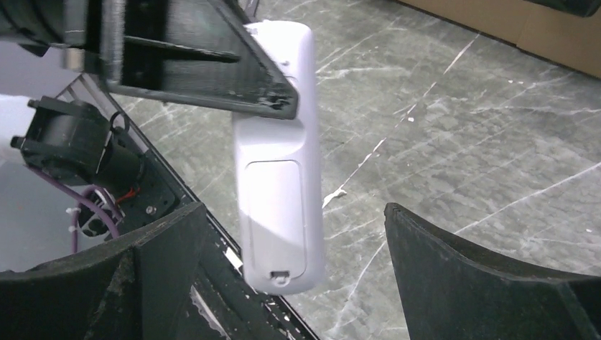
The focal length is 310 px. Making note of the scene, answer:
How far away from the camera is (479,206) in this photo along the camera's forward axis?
12.52 inches

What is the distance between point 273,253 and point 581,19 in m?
0.359

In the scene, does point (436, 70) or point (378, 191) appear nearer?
point (378, 191)

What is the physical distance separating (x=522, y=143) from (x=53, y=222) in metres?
0.646

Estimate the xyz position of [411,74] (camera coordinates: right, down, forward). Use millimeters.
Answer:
(145, -125, 402)

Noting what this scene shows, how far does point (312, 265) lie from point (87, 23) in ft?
0.492

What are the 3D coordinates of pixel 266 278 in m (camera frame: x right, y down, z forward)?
(-0.017, 0.055, 0.157)

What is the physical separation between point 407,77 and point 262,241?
1.089 ft

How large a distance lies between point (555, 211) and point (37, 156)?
0.528 meters

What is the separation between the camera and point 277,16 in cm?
51.9

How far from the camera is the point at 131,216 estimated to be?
43.4cm

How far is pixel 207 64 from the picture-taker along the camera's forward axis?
140mm

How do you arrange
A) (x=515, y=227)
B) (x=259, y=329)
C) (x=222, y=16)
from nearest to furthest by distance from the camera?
(x=222, y=16) < (x=515, y=227) < (x=259, y=329)

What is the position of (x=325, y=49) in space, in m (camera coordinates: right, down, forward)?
(0.037, -0.178, 0.461)

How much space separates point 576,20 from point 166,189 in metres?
0.503

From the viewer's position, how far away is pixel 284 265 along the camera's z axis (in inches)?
6.12

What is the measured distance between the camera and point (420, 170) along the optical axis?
1.151ft

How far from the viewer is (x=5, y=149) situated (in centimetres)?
32.0

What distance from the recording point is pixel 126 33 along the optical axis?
0.437 feet

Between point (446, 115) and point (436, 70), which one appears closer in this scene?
point (446, 115)

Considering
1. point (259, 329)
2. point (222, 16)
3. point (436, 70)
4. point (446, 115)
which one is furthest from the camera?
point (436, 70)

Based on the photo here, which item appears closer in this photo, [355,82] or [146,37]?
[146,37]

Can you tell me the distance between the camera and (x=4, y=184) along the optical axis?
55.1cm
